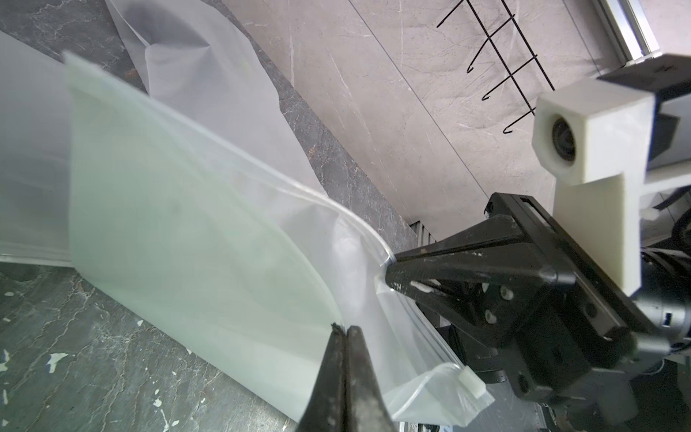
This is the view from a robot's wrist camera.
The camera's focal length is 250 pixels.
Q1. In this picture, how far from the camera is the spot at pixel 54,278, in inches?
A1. Around 7.4 inches.

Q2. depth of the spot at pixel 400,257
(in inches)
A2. Around 5.5 inches.

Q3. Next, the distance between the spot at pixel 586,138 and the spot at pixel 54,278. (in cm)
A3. ~32.5 centimeters

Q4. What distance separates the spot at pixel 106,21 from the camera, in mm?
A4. Roughly 294 millimeters from the viewpoint.

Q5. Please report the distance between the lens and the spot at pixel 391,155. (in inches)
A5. 24.4 inches or so.

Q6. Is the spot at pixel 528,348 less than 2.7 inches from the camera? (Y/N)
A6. N

